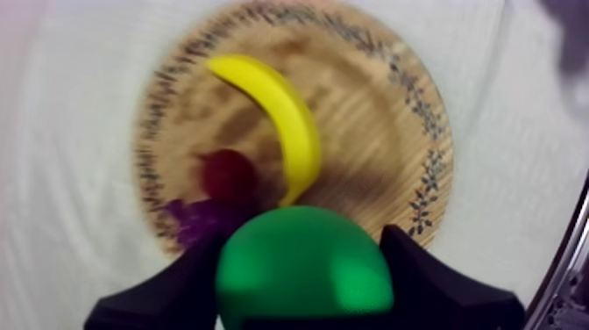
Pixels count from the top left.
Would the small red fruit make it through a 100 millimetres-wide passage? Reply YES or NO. YES
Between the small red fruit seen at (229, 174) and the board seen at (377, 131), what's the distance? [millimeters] 142 millimetres
